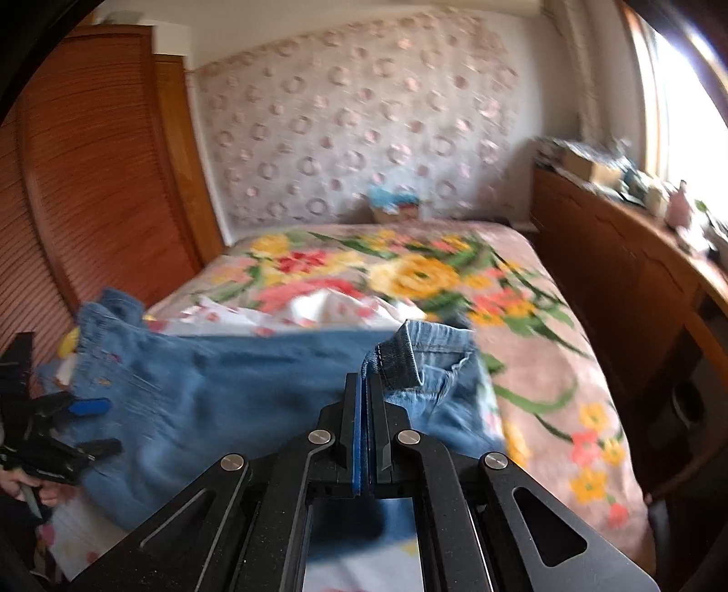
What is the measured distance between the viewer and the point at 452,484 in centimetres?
6.2

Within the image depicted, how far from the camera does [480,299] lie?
0.752 meters

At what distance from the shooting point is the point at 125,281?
31.68 inches

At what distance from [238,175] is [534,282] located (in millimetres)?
2009

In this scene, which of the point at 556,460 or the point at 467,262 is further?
the point at 467,262

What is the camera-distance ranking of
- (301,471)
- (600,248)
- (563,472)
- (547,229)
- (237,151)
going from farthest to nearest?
1. (237,151)
2. (547,229)
3. (600,248)
4. (563,472)
5. (301,471)

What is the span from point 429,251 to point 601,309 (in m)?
0.838

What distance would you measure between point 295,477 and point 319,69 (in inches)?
79.91

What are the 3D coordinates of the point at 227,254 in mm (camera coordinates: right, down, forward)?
(-623, -276, 1221)

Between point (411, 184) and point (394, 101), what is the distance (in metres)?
0.575

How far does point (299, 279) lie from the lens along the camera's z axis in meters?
0.967

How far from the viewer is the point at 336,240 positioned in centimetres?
119.6

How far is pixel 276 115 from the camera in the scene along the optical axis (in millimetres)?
1515

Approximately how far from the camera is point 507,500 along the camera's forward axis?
0.179ft

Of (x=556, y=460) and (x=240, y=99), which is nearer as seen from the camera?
(x=556, y=460)

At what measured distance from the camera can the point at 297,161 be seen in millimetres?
1710

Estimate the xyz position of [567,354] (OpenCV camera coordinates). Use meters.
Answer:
(0.496, 0.097, 0.544)

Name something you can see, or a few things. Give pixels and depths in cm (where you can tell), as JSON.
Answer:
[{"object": "floral blanket", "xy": [455, 273], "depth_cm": 88.0}, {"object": "white flowered sheet", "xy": [319, 309], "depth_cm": 72.4}, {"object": "pants", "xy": [236, 387]}, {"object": "wooden slatted wardrobe", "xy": [91, 182]}, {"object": "wooden cabinet", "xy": [614, 282]}]
